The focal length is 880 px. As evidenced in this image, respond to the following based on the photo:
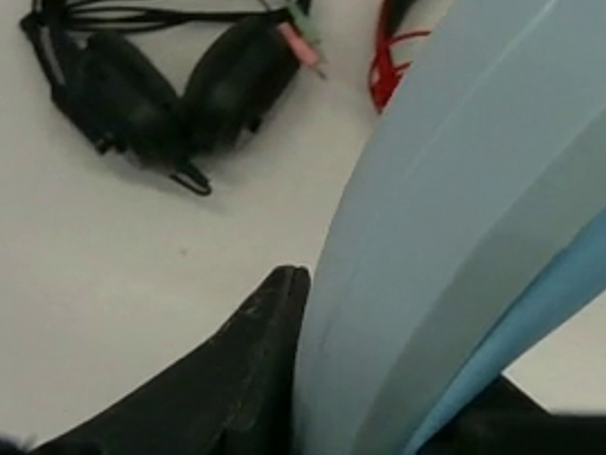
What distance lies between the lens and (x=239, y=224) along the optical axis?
0.540m

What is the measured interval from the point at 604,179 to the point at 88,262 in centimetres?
49.0

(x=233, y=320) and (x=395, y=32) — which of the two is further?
(x=395, y=32)

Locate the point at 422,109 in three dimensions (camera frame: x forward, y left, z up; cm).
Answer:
(8.9, -1.2, 1.2)

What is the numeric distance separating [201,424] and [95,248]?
466 mm

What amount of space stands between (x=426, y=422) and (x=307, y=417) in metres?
0.018

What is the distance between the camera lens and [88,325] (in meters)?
0.525

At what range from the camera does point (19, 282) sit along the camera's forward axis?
1.744ft

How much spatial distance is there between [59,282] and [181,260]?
0.071 metres

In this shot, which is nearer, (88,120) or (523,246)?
(523,246)

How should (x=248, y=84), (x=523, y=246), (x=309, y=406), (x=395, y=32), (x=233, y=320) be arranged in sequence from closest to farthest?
(x=523, y=246) < (x=309, y=406) < (x=233, y=320) < (x=248, y=84) < (x=395, y=32)

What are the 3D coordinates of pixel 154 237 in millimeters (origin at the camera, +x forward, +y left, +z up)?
(538, 88, -6)

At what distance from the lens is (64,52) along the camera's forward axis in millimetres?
513

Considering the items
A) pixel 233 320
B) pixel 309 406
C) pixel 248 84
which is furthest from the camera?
pixel 248 84

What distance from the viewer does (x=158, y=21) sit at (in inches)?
22.12

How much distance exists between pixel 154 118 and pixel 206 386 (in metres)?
0.407

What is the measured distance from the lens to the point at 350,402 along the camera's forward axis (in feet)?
0.279

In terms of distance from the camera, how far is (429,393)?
3.15 inches

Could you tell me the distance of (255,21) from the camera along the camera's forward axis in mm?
507

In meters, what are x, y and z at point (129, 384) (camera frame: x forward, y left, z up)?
(0.517, 0.098, -0.089)

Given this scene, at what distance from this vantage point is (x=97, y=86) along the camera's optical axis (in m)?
0.492

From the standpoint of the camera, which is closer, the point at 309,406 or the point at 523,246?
the point at 523,246
